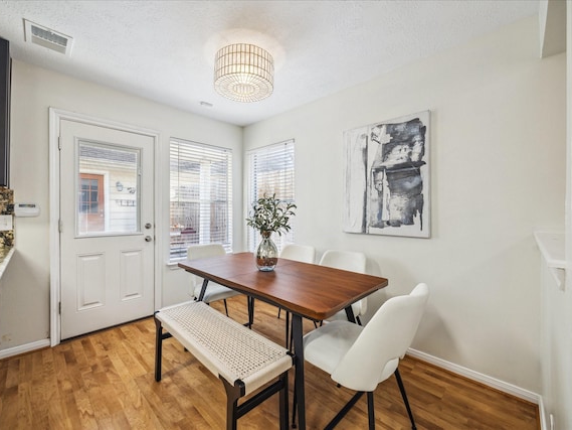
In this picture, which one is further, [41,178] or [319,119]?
[319,119]

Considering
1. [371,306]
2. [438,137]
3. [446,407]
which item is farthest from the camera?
[371,306]

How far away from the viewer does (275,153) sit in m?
3.43

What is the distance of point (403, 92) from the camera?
2275mm

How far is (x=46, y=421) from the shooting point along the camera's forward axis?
1427 millimetres

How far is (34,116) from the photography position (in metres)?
2.15

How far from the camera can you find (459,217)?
2.00 metres

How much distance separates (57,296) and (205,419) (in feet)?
6.06

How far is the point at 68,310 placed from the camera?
2331 mm

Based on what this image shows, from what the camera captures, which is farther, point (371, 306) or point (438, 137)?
point (371, 306)

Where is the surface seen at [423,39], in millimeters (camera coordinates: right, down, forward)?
(1009, -1293, 1949)

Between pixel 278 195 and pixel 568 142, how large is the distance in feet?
9.17

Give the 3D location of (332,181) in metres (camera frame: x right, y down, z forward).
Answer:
(0.48, -0.36, 2.78)

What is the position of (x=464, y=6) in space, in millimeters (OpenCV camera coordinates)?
(1105, -1294, 1653)

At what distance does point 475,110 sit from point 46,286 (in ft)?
12.5

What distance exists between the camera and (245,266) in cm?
208

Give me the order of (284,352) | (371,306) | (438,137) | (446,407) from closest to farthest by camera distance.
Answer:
(284,352) < (446,407) < (438,137) < (371,306)

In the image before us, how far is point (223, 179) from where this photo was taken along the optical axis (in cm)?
367

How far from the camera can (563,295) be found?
0.95 metres

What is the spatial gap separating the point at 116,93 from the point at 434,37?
295cm

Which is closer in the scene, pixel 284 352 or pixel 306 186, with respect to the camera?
pixel 284 352

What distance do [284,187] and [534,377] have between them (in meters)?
2.66

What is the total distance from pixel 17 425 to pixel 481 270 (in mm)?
3081
